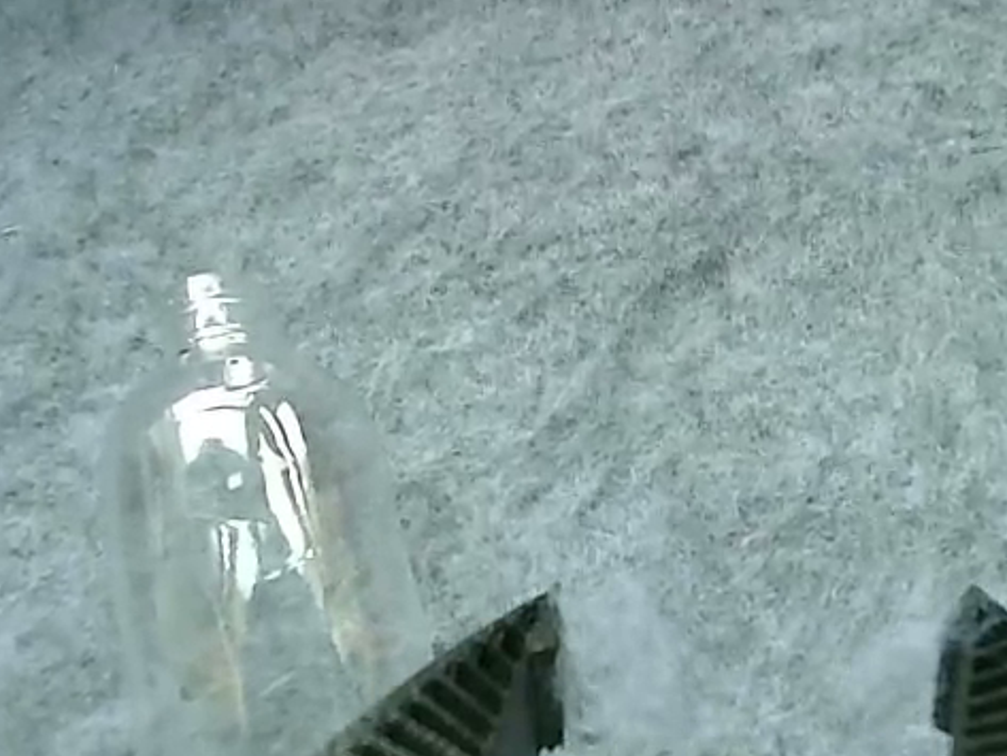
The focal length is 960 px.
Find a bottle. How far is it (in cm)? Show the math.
Position in the image: (269, 614)
Endpoints: (115, 588), (405, 554)
Apparent span = √((405 - 115)² + (588 - 554)²) = 292 px
Physical span ≈ 5.1 cm
Depth = focal length · physical span / apparent span = 960 · 5.1 / 292 = 16.8 cm
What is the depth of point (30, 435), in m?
0.181
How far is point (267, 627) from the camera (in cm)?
16.4
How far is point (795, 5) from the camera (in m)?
0.204
